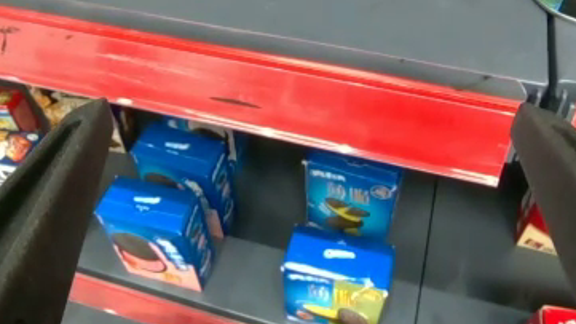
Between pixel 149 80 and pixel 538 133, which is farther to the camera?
pixel 149 80

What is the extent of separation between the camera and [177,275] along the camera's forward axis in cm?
58.7

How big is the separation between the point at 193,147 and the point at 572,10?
40.7 centimetres

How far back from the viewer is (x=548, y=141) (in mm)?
105

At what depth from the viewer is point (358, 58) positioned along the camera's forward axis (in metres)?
0.236

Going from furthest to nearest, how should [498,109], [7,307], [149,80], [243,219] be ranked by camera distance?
1. [243,219]
2. [149,80]
3. [498,109]
4. [7,307]

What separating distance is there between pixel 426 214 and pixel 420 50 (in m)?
0.463

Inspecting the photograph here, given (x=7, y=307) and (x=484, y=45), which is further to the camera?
(x=484, y=45)

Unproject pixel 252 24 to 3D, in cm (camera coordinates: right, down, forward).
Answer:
(-1.7, -6.7, 25.1)

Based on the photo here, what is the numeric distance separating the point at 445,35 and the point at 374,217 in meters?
0.369

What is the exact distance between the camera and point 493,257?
24.86 inches

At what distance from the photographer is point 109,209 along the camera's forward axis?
1.708ft

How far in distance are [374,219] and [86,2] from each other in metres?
0.409

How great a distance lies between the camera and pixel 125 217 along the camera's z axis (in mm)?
520

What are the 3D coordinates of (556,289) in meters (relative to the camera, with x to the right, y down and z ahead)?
(0.305, 0.145, 0.605)

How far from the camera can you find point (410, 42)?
238mm

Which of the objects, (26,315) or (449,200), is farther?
(449,200)

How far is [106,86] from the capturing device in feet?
0.900

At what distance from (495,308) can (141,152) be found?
432 millimetres

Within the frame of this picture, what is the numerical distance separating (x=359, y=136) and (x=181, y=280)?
40.6 centimetres

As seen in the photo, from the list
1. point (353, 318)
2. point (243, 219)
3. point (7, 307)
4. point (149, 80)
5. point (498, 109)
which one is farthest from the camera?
point (243, 219)

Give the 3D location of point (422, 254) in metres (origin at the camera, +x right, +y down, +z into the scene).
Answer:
(0.162, 0.111, 0.639)

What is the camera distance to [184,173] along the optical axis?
1.836 feet
